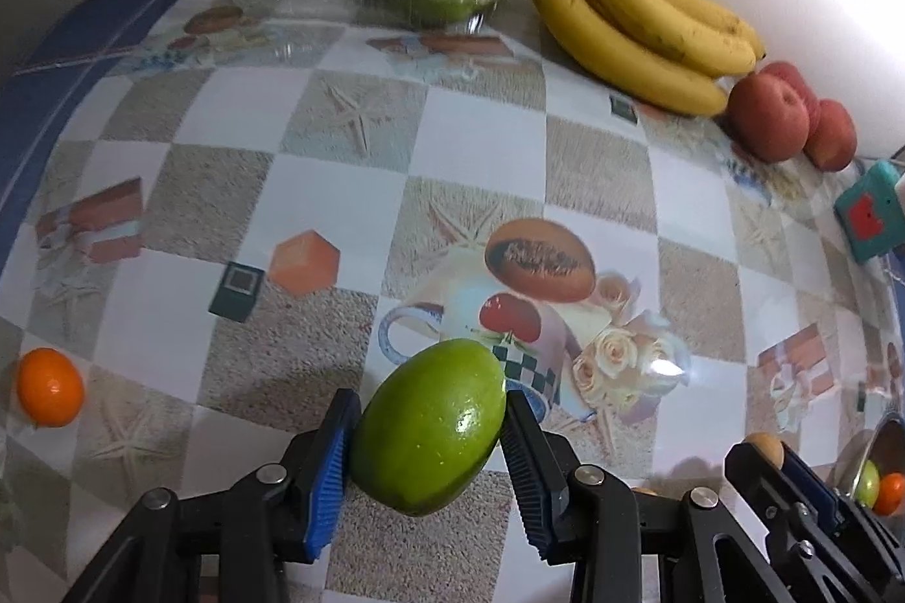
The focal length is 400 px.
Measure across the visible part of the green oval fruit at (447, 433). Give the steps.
Actual span ≈ 3.5 cm
Endpoints: (376, 389), (488, 459)
Apparent span = √((488 − 376)² + (459 − 389)²) = 132 px
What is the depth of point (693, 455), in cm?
14.9
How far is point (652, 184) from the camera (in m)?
0.19
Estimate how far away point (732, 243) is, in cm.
18.9
